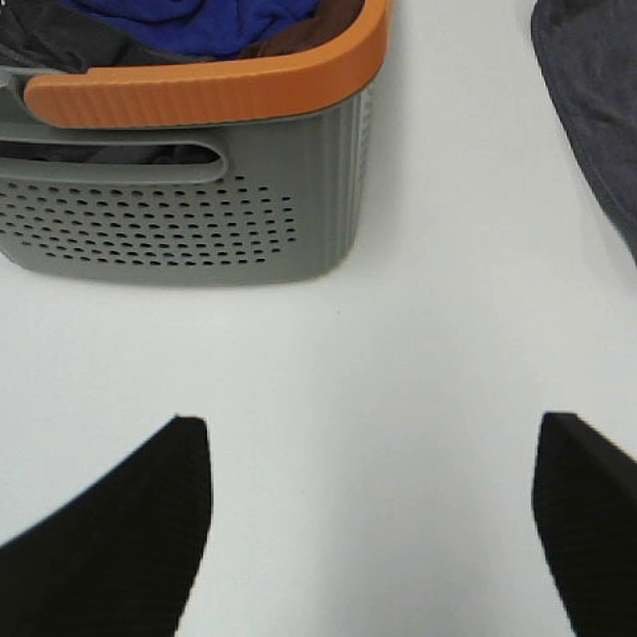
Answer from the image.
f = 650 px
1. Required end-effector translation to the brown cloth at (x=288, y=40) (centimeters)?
Left 5.1 cm, up 7.2 cm and forward 38.3 cm
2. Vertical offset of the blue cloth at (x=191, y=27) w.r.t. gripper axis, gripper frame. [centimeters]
Up 8.0 cm
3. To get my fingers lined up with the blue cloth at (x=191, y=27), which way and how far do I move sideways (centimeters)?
Left 12.3 cm
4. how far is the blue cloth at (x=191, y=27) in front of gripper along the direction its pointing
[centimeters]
41.0 cm
